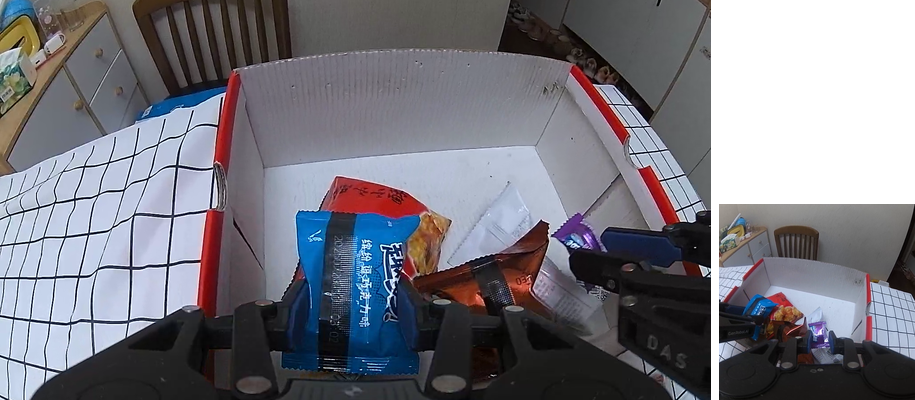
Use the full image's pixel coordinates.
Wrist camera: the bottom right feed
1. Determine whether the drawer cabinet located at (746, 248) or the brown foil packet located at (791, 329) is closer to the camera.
Going with the brown foil packet.
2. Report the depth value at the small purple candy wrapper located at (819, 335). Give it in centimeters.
The depth is 14.2cm.
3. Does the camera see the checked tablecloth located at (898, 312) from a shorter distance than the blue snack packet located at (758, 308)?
No.
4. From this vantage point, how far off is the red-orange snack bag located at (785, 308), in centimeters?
Roughly 24.2cm.
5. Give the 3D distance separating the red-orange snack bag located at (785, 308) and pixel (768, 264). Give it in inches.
Approximately 5.6in.
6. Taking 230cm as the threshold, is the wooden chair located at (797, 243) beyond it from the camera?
No.
